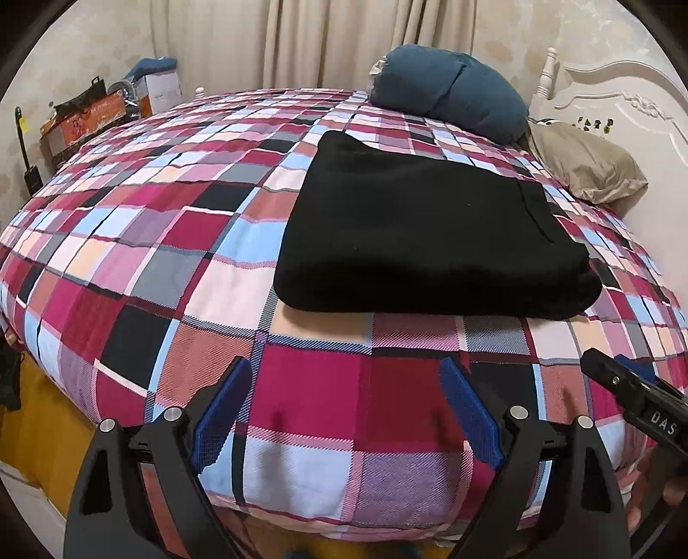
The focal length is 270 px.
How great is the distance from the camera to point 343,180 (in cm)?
20.3

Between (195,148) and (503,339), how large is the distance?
0.533 m

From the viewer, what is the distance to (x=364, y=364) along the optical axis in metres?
0.159

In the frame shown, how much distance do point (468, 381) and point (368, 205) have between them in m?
0.137

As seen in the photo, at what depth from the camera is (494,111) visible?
0.576 m

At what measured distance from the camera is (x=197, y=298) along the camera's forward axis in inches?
6.92

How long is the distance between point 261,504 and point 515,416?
0.136 meters

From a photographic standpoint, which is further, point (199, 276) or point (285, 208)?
point (285, 208)

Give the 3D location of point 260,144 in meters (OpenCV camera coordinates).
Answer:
(-0.145, -0.247, 0.386)

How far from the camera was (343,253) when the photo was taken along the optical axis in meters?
0.144

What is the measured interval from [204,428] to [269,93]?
122.6 cm

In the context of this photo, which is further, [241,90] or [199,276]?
[241,90]

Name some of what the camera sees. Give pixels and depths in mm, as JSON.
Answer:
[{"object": "bed", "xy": [300, 408], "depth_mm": 140}]

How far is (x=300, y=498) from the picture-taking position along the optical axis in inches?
4.31

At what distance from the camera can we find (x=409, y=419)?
0.139 meters

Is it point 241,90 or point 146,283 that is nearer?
point 146,283

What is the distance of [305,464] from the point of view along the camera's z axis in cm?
12.1

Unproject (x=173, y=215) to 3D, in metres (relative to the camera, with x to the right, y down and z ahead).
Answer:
(-0.186, -0.080, 0.235)
